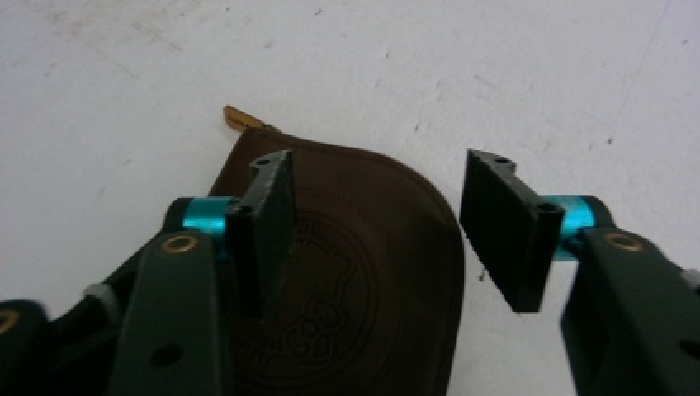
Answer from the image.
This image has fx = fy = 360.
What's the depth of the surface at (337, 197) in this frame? 0.124m
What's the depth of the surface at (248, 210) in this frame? 0.078m
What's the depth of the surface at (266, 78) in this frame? 0.159m
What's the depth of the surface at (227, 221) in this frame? 0.075m
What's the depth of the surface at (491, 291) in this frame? 0.126m
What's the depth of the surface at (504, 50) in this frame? 0.175m
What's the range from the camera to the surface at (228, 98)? 0.153m
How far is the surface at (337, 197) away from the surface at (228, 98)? 0.070m
